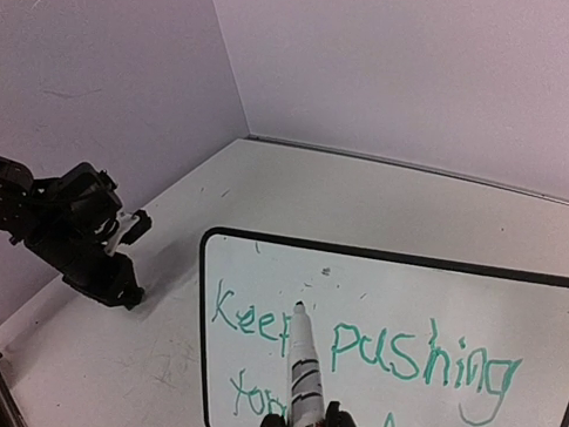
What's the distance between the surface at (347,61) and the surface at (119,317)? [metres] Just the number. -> 0.574
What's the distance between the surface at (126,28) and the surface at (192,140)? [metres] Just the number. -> 0.295
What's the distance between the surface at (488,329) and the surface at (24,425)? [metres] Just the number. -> 0.561
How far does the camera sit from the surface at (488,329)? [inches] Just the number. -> 8.5
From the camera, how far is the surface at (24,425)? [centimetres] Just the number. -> 41.7
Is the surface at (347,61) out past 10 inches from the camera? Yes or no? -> yes
